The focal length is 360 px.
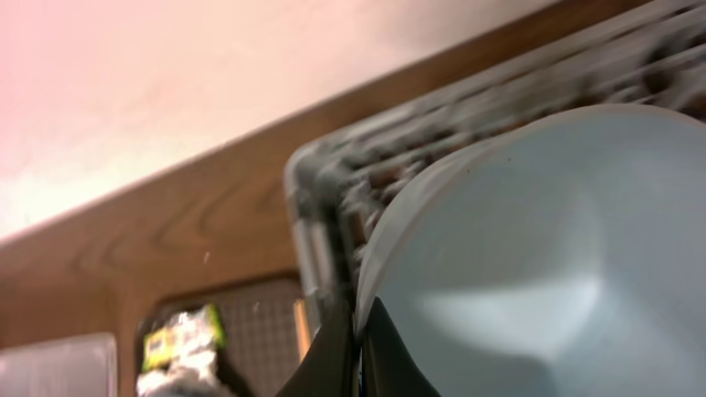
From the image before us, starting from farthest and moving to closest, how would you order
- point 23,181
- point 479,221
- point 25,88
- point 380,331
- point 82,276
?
point 82,276 → point 23,181 → point 25,88 → point 479,221 → point 380,331

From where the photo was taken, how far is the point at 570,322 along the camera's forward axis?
0.13 metres

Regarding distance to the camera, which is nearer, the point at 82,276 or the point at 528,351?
the point at 528,351

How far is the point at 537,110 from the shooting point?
0.35m

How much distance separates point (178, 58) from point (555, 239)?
35.2 cm

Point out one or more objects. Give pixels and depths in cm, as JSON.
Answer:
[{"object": "blue cup", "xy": [530, 254], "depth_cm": 12.5}]

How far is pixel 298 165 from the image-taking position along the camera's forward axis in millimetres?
351

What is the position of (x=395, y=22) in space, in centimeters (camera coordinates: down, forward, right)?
(-17.5, 35.7, 4.6)

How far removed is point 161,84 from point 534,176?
37.4 centimetres

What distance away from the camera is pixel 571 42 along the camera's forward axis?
0.888 feet

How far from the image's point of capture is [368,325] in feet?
0.25

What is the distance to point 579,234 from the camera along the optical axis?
0.12 metres

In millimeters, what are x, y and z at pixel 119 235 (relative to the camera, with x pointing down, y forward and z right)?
(63, 578, -375)

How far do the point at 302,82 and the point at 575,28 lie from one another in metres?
0.29

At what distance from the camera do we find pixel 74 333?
1.907 feet

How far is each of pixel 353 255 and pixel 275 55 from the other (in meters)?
0.23

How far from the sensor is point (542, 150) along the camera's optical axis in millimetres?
108

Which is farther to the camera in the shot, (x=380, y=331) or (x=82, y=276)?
(x=82, y=276)
